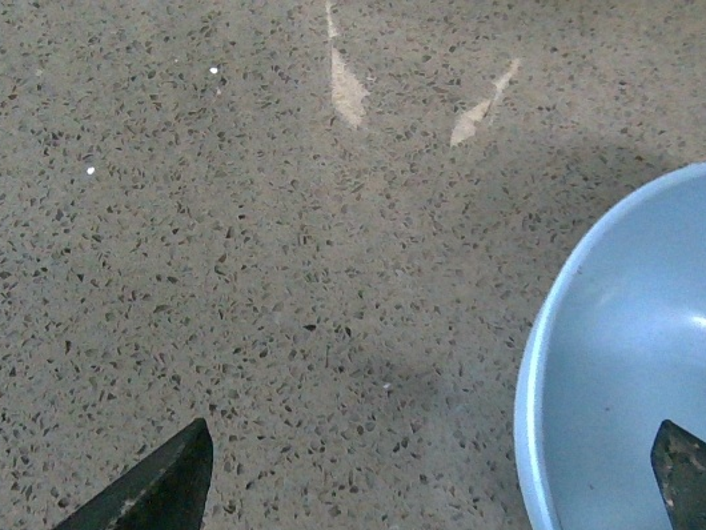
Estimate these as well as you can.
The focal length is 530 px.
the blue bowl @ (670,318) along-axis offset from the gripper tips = 7.0 centimeters
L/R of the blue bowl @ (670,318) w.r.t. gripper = right
